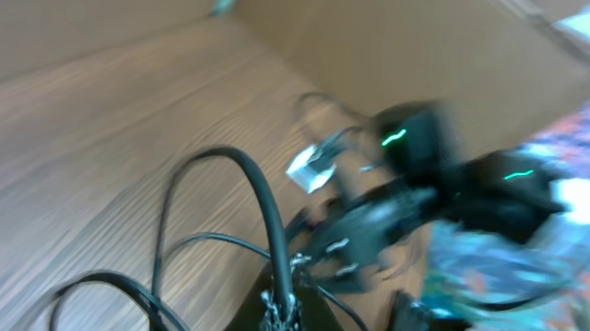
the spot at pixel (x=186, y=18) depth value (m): 0.78
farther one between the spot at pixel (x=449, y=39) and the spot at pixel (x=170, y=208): spot at pixel (x=449, y=39)
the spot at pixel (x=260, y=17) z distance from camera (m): 0.89
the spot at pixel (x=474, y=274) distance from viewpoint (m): 1.06
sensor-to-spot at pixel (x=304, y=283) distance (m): 0.08
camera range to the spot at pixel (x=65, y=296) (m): 0.38
